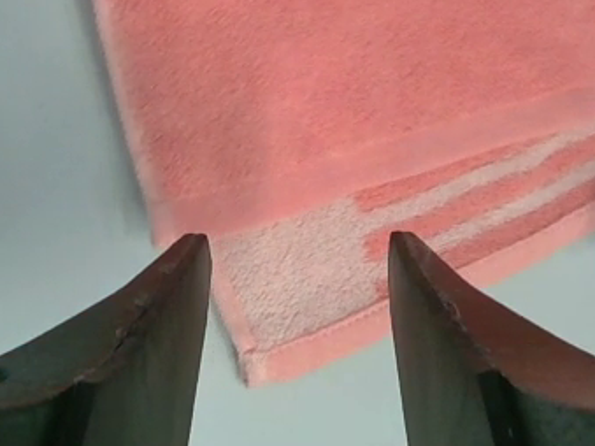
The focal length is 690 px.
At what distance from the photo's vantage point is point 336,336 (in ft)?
0.79

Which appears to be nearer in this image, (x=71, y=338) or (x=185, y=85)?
(x=71, y=338)

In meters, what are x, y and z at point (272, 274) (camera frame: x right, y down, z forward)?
(-0.008, 0.016, 0.224)

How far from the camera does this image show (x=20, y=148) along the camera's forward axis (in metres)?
0.18

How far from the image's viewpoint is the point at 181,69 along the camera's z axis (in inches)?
7.59

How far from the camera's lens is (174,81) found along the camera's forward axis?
0.19 meters

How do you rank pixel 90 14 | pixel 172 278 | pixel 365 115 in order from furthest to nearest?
pixel 365 115 → pixel 90 14 → pixel 172 278

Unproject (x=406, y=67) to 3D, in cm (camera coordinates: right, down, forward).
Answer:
(3.6, -5.2, 22.3)

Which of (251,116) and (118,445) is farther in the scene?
(251,116)

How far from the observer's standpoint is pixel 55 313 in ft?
0.65

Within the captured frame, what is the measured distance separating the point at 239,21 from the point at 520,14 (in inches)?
4.19

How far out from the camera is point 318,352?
0.24m

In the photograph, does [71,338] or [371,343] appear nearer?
[71,338]

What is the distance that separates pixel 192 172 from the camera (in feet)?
0.67

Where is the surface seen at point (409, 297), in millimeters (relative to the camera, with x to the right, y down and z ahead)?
(20, 13, 123)

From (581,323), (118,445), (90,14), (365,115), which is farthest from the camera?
(581,323)

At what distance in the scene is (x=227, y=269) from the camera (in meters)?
0.22

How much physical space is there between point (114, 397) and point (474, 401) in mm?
41

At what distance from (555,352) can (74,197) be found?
0.14m

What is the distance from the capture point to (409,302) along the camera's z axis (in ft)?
0.40

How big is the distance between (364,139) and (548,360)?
0.492 ft

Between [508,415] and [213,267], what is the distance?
15.6 cm

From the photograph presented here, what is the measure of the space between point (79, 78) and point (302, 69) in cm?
6.6
